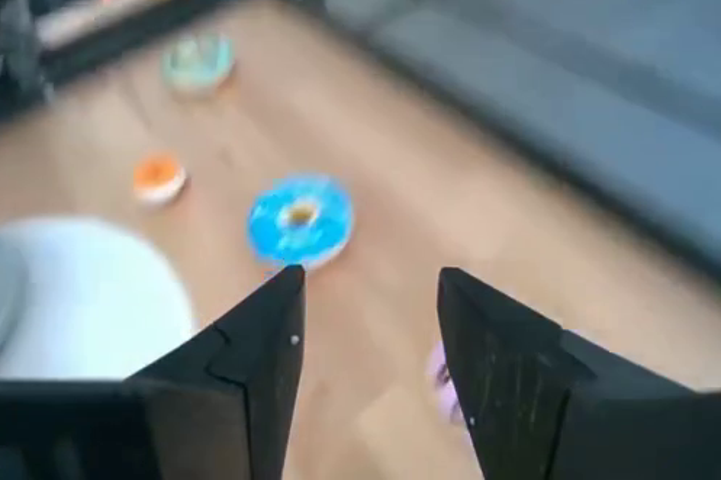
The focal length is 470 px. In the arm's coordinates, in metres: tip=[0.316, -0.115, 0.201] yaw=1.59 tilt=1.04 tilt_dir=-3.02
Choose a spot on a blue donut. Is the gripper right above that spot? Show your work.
Blue donut: at (301, 222)
Spot straight below the gripper: (411, 476)
Gap right in the picture ≈ -0.067 m
Gap up in the picture ≈ 0.175 m
Picture right, in the arm's axes = (cos(yaw), sin(yaw)) = (cos(1.59), sin(1.59)) = (-0.019, 1.000)
Picture up, in the arm's axes = (-sin(yaw), cos(yaw)) = (-1.000, -0.019)
Move = gap right × picture right + gap up × picture up = -0.067 × (-0.019, 1.000) + 0.175 × (-1.000, -0.019) = (-0.174, -0.070) m
Target = tip + move = (0.316, -0.115) + (-0.174, -0.070) = (0.142, -0.185) m
Distance to move = √((-0.174)² + (-0.070)²) = 0.188 m
Lined up (within 0.02 m)? 0.188 ≥ 0.02, so no
